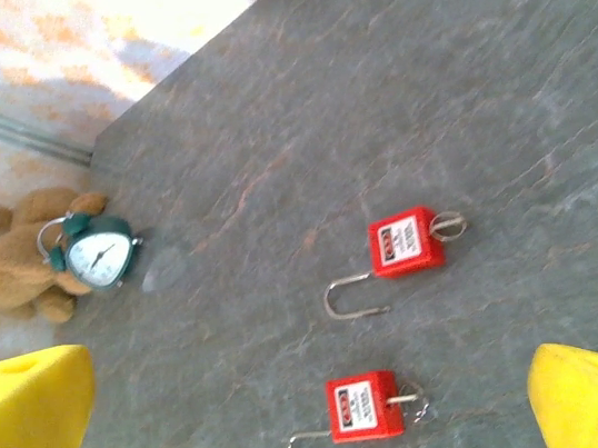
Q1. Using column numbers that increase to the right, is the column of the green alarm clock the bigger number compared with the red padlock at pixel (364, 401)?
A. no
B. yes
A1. A

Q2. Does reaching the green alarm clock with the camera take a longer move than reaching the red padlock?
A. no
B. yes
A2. B

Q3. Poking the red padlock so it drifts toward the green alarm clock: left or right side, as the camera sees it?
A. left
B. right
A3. B

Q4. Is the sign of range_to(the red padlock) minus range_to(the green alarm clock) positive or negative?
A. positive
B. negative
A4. B

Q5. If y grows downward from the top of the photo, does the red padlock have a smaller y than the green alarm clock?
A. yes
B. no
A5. B

